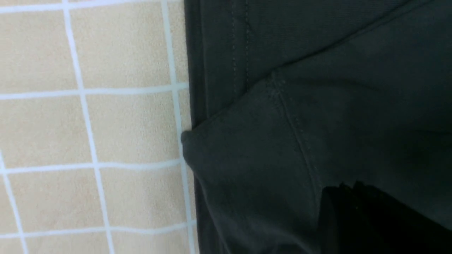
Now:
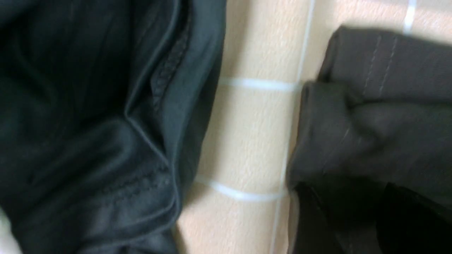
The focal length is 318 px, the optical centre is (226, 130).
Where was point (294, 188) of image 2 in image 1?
on the gripper
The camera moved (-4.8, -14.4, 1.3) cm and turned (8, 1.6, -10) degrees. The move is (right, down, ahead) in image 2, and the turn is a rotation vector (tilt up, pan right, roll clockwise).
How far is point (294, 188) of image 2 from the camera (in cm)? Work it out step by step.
In image 1: it moves with the camera, so can't triangulate
Depth by eye ≈ 11.4 cm
